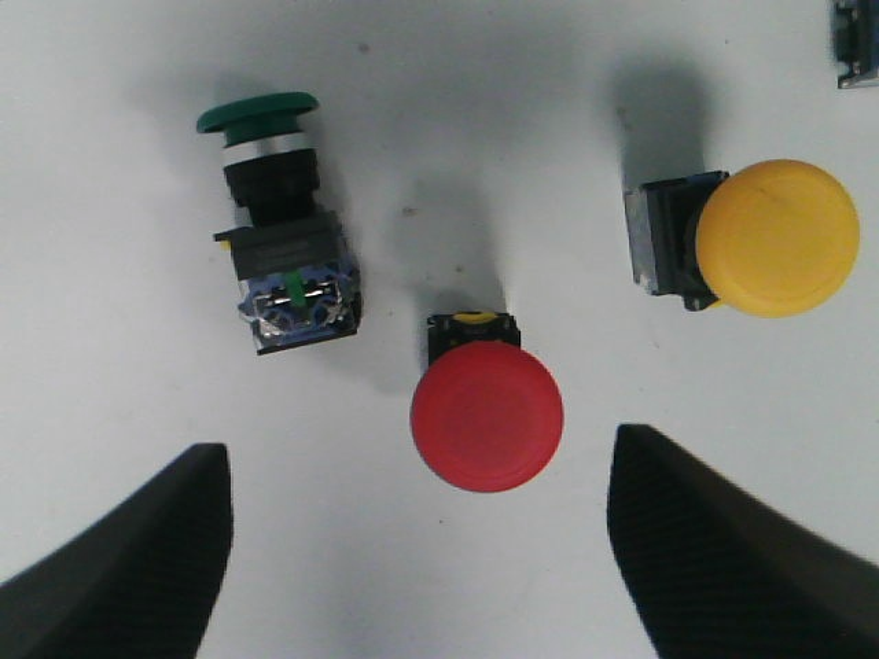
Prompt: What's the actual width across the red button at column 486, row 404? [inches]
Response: 1.5

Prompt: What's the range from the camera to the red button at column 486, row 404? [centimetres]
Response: 16.5

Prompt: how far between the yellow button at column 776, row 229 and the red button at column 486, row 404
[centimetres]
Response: 8.1

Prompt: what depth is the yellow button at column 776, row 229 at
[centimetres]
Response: 16.1

